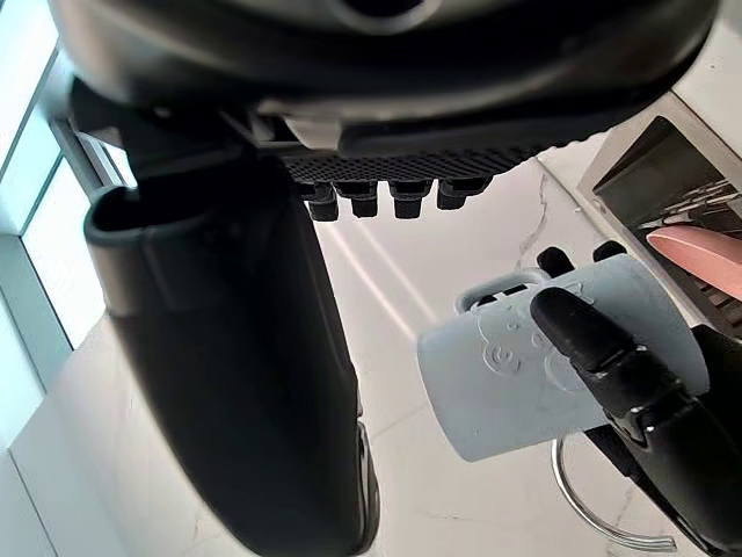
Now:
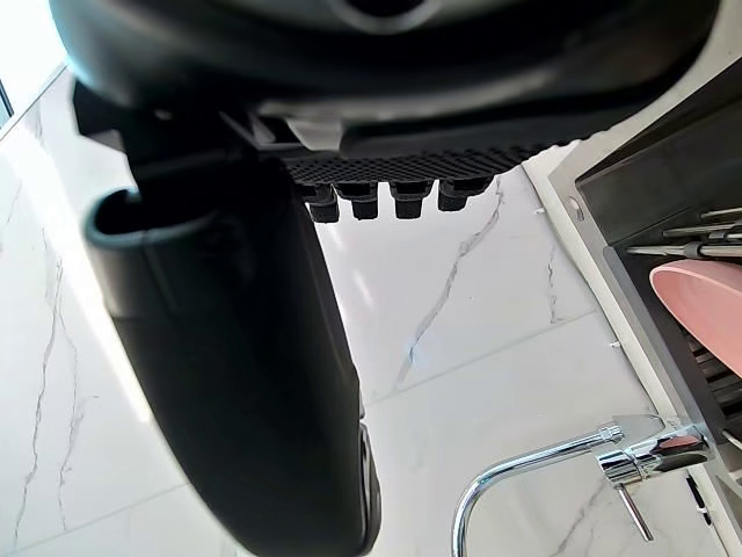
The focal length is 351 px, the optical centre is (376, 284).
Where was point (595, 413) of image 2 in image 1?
hidden
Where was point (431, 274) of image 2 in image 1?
[502, 272]
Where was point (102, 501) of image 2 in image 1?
hidden
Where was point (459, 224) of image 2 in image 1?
[517, 233]
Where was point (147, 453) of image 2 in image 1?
hidden
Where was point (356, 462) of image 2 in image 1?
on the gripper
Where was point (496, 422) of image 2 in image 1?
hidden
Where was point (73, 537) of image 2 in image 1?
hidden
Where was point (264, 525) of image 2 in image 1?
on the gripper
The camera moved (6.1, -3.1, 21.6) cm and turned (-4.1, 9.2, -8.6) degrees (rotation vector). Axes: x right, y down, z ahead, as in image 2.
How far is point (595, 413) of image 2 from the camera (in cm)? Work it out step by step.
In image 1: hidden, so can't triangulate
Depth ≈ 48.2 cm
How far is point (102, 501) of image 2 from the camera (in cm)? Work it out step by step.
In image 1: hidden, so can't triangulate
Depth ≈ 63.9 cm
